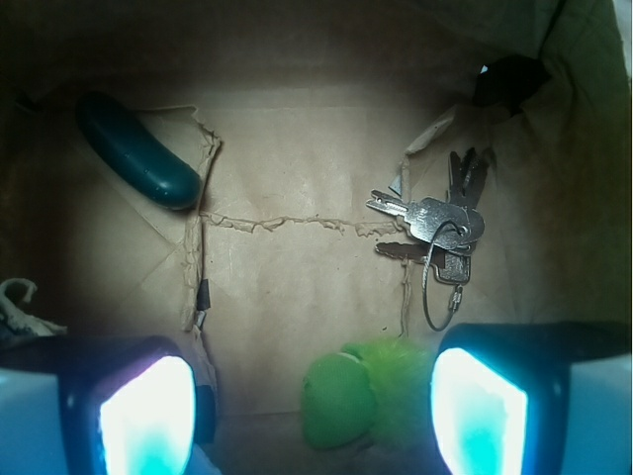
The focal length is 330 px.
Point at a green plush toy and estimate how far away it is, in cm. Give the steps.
Location: (345, 397)
Edges: (365, 344), (367, 433)
Size in pixels = sqrt((367 - 365)**2 + (433 - 344)**2) = 89 px
True size ~ 3.5 cm
Depth = focal length * true size / size in pixels = 330 * 3.5 / 89 = 13.0 cm
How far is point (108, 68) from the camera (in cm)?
15.5
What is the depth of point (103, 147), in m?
0.142
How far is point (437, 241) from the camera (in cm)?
16.1
